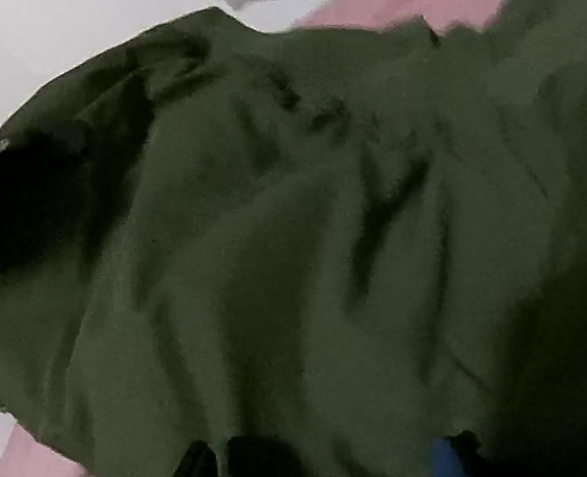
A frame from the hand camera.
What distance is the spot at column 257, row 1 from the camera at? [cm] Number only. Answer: 86.2
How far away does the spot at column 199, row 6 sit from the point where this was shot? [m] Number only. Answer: 0.902
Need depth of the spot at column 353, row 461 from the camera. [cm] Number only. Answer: 10.7
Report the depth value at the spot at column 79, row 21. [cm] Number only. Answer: 100.0
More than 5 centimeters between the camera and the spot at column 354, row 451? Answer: Yes.
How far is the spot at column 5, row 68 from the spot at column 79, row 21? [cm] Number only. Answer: 30.6
